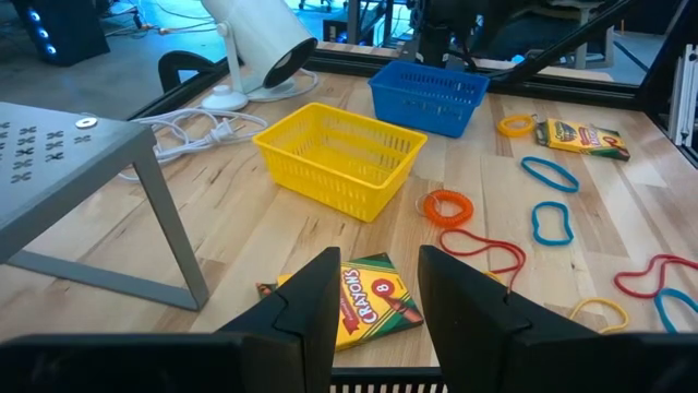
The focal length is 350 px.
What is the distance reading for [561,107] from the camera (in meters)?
0.583

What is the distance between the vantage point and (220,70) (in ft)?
2.022

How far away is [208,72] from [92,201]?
1.070ft

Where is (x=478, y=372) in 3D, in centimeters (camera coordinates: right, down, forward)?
(2.5, 3.4, 6.9)

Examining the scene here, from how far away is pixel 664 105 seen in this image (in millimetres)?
552

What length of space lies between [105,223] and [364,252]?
25.4 centimetres

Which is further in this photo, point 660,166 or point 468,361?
point 660,166

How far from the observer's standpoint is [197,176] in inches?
15.90

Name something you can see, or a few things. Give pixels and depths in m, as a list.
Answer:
- crayon box (365,300): 0.270 m

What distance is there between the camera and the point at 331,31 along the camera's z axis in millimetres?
2425

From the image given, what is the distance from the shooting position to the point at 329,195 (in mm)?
353

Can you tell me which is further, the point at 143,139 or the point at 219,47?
the point at 219,47

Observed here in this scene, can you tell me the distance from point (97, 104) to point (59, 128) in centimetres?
278.0

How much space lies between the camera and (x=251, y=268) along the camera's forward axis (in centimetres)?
30.5

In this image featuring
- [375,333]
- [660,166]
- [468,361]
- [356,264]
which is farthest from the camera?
[660,166]

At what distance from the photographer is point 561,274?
1.019 ft

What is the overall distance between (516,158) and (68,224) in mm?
508

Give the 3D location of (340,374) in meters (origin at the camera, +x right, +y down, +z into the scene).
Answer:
(-0.005, 0.091, 0.184)
